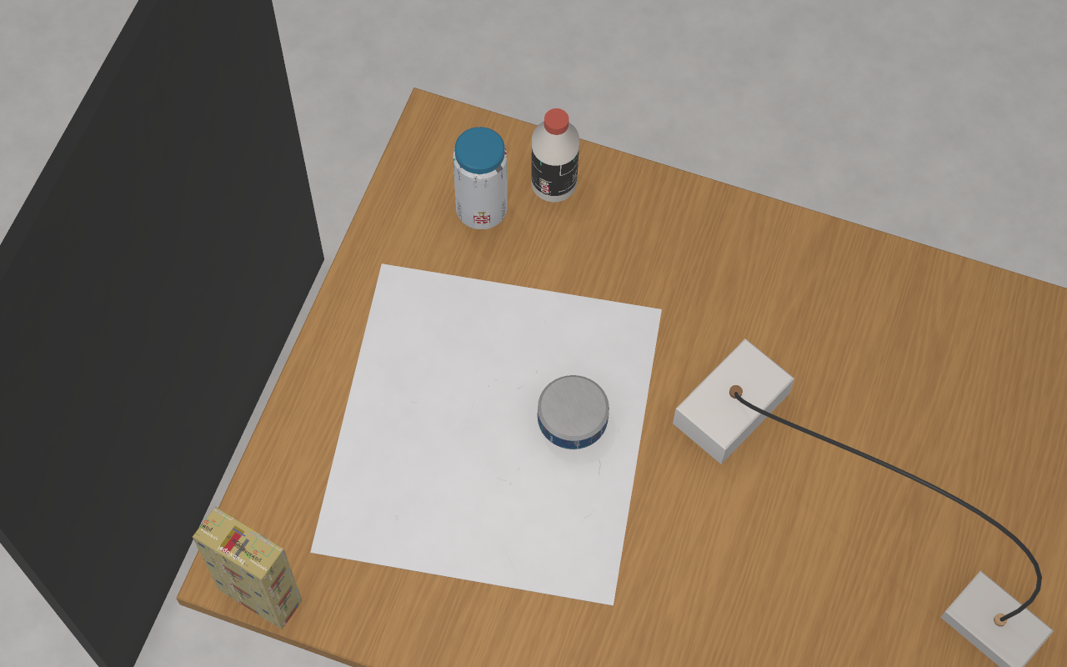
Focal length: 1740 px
The true width of the bottle seen at 554,157 is 6 cm.
The jar seen at 480,178 has a width of 6 cm.
The real width of the can seen at 573,412 is roughly 8 cm.
Of the box seen at 248,567 and the jar seen at 480,178, the one sitting further away is the jar.
The bottle seen at 554,157 lies at roughly 213 cm from the camera.
